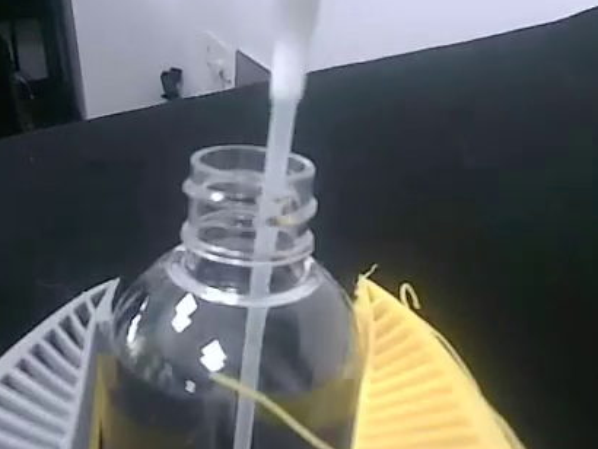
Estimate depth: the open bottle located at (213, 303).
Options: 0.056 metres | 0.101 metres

0.101 metres

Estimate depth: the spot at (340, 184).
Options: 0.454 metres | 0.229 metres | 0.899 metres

0.454 metres

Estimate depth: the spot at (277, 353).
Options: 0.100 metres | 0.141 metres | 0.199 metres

0.100 metres

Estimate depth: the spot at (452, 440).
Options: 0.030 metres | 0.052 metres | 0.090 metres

0.090 metres

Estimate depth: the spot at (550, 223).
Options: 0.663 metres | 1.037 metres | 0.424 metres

0.424 metres

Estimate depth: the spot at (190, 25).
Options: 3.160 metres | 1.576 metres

1.576 metres

